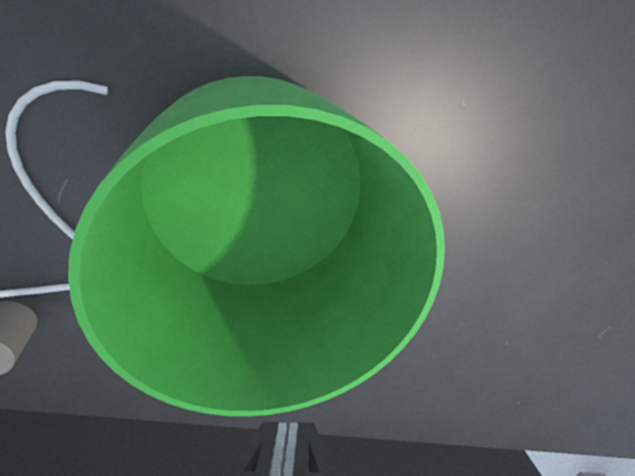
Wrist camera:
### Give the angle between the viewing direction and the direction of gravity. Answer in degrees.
31°

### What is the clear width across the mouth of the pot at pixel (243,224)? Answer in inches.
7 in

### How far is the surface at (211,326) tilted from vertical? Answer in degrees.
3°

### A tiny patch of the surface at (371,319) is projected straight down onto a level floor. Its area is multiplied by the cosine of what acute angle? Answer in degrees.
89°

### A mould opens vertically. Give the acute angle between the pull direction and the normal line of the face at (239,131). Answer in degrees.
0°

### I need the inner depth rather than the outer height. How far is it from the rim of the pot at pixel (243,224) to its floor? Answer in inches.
5 in

